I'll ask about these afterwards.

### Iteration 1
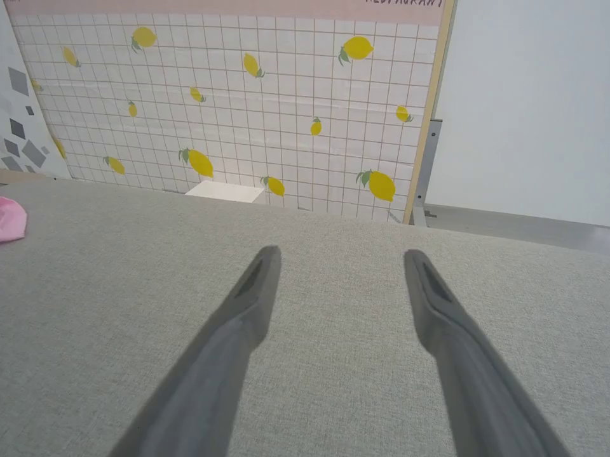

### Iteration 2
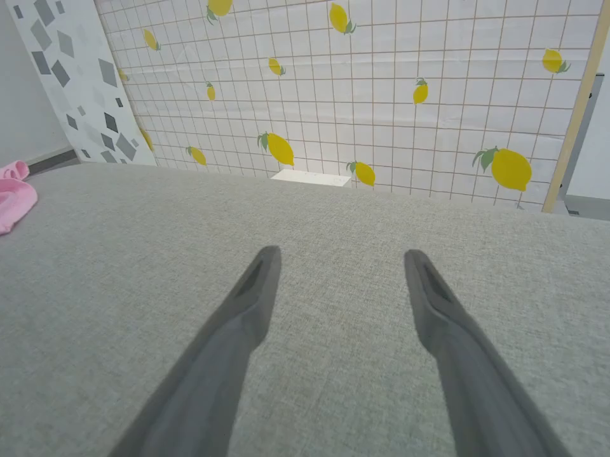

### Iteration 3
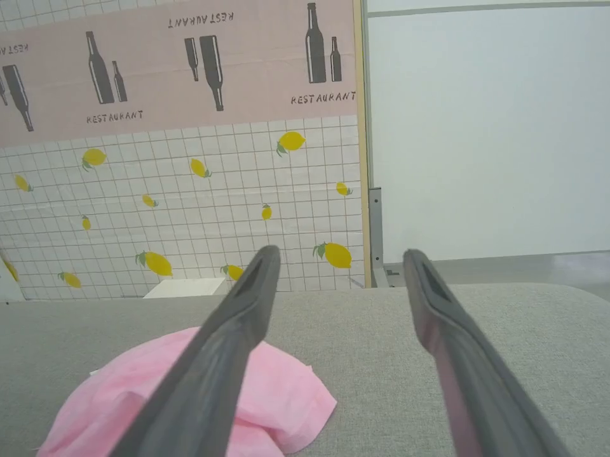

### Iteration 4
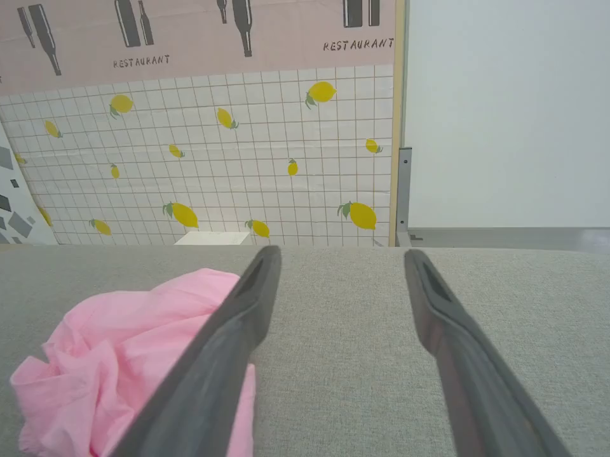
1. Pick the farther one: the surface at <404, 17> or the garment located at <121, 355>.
the surface at <404, 17>
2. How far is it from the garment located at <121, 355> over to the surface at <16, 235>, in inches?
~58 inches
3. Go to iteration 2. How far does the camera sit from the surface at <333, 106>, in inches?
~30 inches
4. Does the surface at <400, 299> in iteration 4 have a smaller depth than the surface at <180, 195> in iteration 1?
yes
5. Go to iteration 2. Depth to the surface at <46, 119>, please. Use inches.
~68 inches
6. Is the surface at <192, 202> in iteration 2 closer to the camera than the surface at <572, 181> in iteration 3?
yes
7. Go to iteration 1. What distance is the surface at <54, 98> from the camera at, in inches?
~43 inches
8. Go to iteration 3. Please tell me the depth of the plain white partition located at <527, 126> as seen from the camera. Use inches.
~36 inches
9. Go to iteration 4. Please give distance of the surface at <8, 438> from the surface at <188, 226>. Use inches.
~35 inches
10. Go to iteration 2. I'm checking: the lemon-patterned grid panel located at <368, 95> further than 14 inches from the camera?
yes
